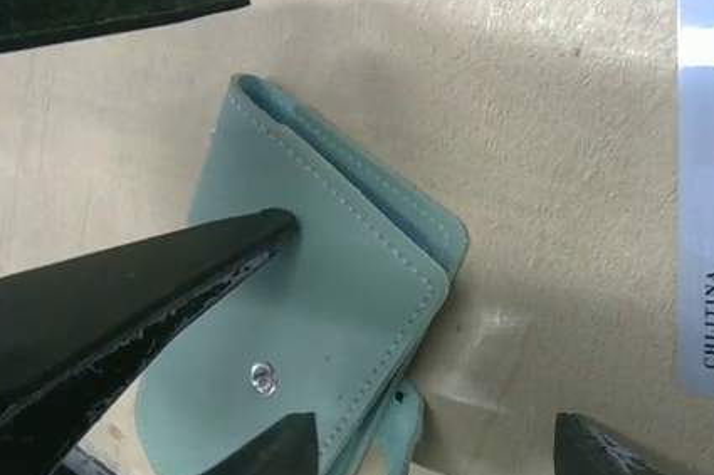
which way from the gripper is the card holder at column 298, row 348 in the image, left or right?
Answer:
Left
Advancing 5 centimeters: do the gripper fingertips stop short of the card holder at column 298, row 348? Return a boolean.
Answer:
False
